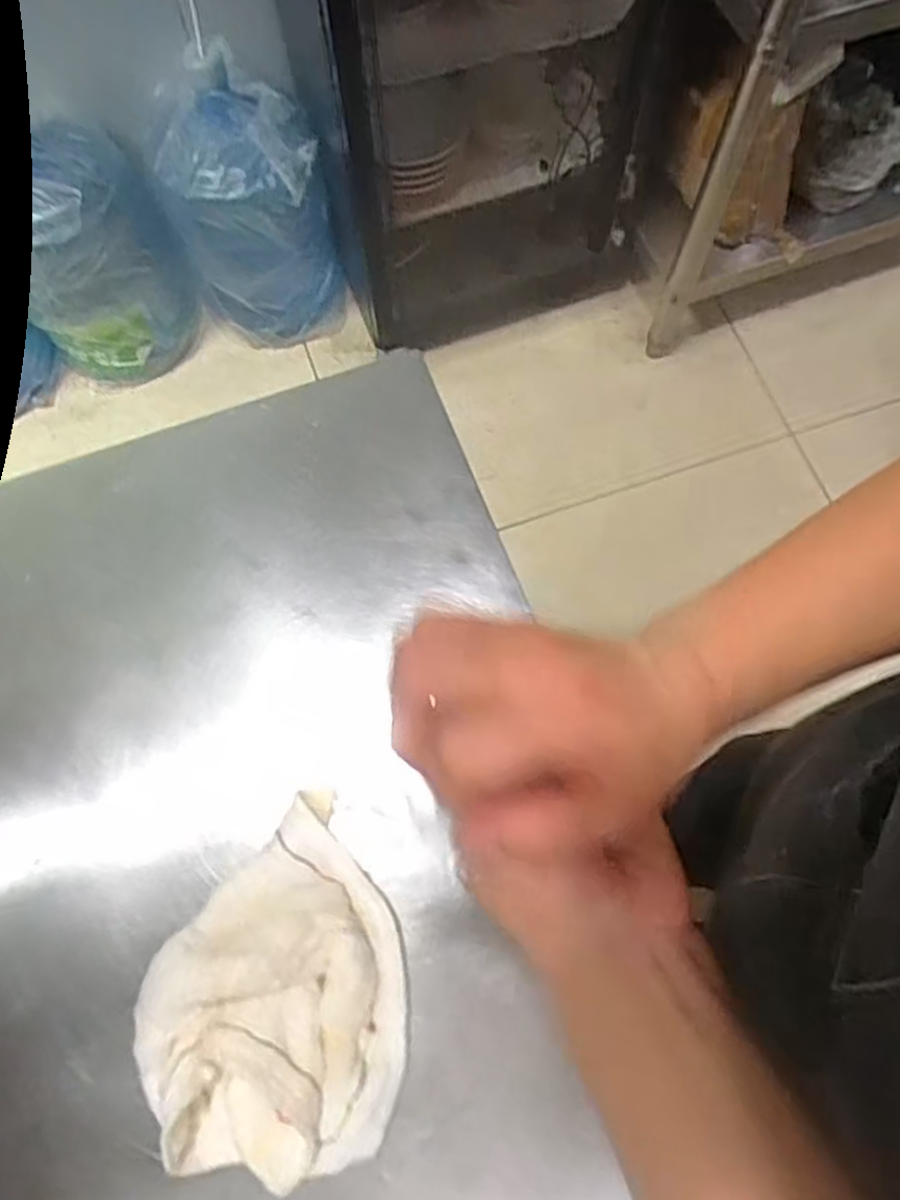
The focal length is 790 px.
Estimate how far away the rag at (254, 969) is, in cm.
43.7
